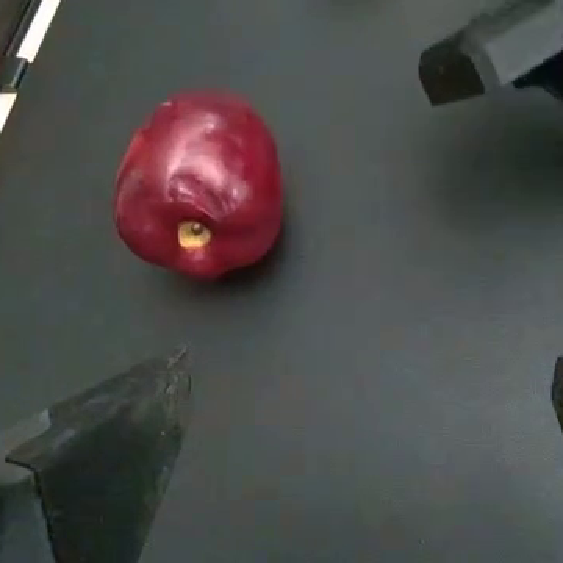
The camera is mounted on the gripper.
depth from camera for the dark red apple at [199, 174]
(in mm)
192 millimetres.
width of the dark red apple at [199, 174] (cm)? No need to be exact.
6 centimetres.
